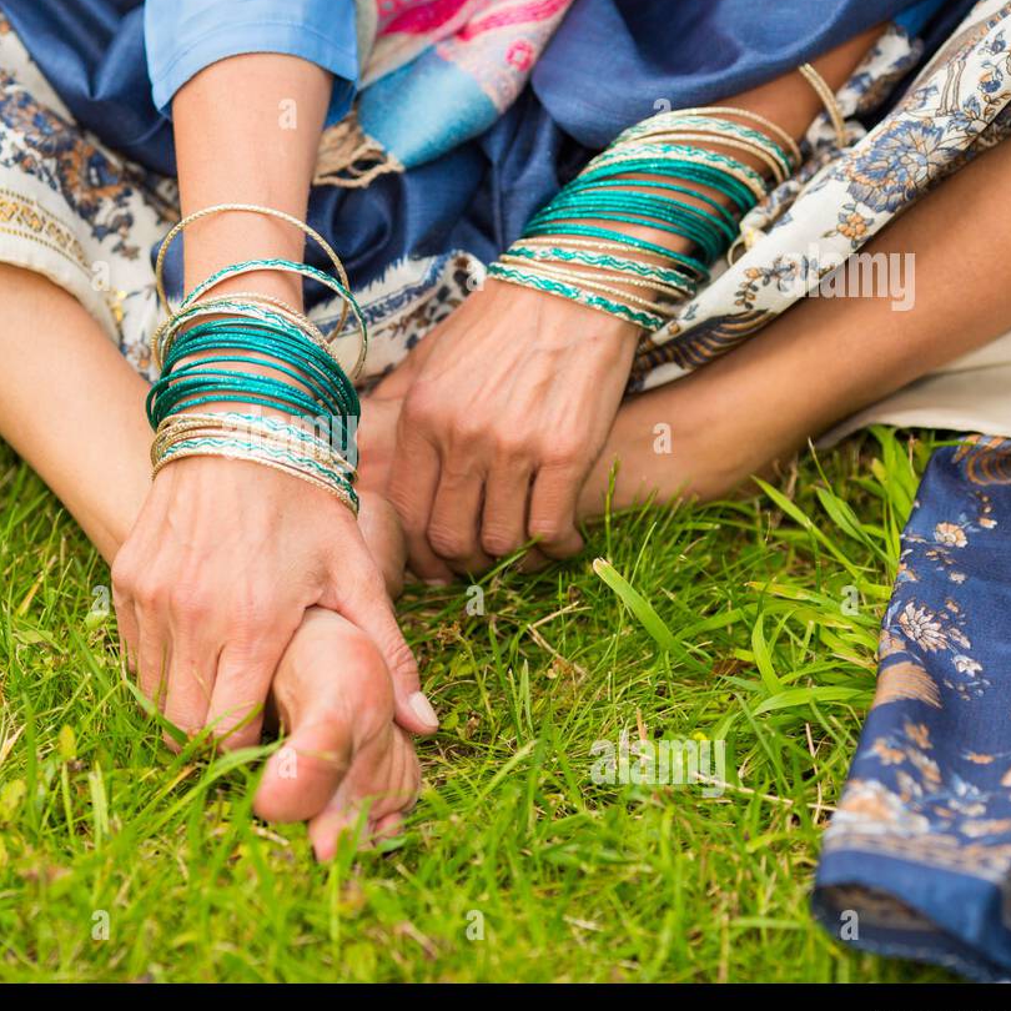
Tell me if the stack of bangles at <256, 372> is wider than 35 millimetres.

yes

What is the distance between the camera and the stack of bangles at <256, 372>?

76.0 centimetres

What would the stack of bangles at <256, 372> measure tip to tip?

10.7 centimetres

